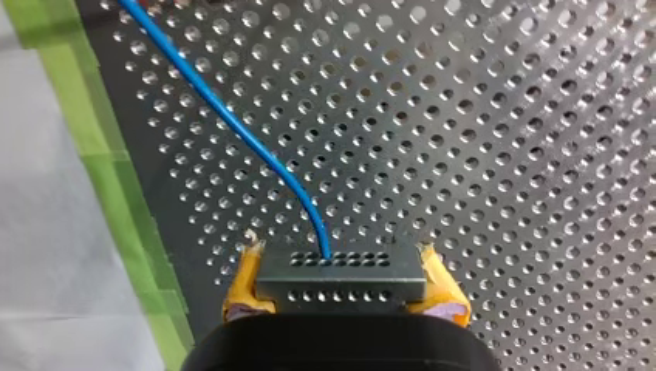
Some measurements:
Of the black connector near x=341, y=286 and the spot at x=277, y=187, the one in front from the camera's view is the black connector near x=341, y=286.
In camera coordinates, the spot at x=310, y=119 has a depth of 313 millimetres.
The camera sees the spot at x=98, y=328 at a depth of 444 millimetres.
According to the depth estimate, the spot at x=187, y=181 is 351 millimetres from the camera.
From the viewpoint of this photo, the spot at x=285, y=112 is 313 millimetres away.
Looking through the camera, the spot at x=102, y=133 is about 341 millimetres away.
